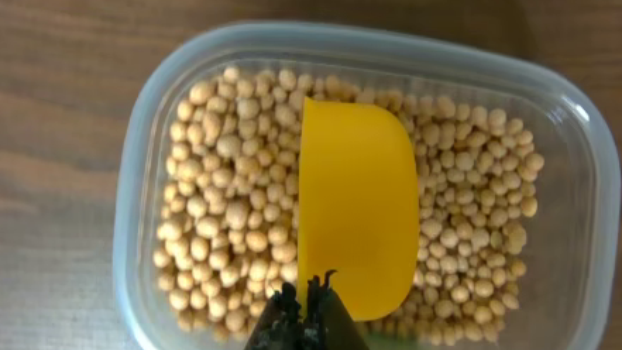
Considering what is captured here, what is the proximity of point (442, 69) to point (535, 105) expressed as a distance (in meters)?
0.04

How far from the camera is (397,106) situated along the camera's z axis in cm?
16.5

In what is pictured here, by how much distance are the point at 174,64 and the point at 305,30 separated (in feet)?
0.13

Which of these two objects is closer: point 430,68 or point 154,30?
point 430,68

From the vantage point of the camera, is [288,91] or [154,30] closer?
[288,91]

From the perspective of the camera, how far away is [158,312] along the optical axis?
0.14m

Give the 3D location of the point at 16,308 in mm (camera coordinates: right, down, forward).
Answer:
(-130, 59, 196)

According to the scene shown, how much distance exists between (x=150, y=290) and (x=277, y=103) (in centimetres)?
7.2

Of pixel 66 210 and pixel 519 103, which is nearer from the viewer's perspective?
pixel 519 103

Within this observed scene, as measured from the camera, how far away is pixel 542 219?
173mm

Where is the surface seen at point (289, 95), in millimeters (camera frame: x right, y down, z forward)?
(-7, -27, 154)

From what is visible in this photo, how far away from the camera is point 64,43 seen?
19.7 cm

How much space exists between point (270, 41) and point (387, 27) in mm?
95

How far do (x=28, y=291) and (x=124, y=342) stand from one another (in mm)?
48

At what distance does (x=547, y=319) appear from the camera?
16.4 cm

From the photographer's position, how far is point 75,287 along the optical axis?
19.9 cm

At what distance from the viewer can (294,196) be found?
6.11 inches

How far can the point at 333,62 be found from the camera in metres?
0.15

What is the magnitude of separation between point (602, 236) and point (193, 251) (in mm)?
133

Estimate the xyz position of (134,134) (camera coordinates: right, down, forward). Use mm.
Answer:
(-52, -12, 133)

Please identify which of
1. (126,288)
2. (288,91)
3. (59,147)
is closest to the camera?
(126,288)

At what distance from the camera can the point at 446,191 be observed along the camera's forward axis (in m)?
0.18

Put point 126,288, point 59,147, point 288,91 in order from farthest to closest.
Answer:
point 59,147 > point 288,91 > point 126,288
